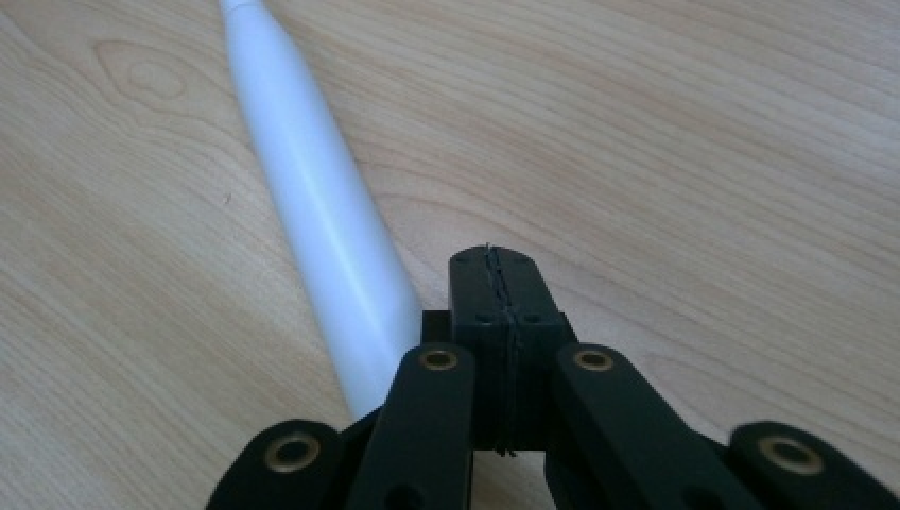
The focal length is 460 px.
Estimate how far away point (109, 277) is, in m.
0.13
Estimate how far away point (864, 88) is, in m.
0.15
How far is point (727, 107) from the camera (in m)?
0.15
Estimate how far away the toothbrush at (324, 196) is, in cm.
13.2
